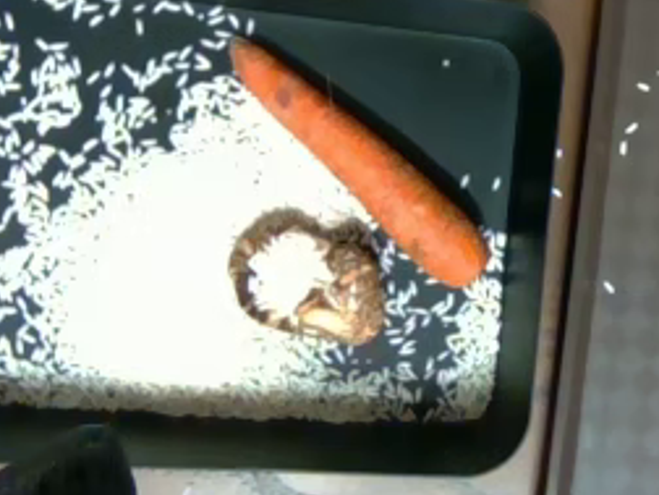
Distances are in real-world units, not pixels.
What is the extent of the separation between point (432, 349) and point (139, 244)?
5.01 inches

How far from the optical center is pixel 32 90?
1.213 ft

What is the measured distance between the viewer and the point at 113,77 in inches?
14.46

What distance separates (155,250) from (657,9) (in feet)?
0.781

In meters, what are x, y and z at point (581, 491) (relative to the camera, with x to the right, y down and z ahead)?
(0.111, 0.109, 0.373)

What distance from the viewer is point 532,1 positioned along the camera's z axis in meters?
0.357

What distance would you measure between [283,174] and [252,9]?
0.228 feet

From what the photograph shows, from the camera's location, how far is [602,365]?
0.368 metres

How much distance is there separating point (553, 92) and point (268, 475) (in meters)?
0.201

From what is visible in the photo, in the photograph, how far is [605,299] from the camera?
0.365 metres

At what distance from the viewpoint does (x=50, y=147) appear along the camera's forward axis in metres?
0.371

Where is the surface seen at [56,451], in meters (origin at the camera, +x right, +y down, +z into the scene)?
(-0.026, 0.020, 0.095)

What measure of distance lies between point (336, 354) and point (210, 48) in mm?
137

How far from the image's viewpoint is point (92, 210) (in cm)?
37.2

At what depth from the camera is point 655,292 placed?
0.364 metres

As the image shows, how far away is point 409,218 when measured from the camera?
1.125 feet

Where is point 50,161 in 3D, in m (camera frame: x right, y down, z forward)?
(-0.108, -0.036, 0.372)

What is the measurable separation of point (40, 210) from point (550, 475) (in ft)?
0.781
